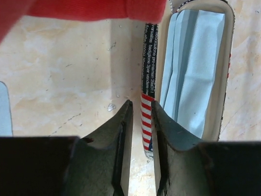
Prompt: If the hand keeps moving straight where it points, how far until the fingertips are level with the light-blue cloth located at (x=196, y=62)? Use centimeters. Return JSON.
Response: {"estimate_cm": 5.2}

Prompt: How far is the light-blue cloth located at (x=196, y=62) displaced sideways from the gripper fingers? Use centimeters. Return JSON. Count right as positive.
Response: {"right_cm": 5.3}

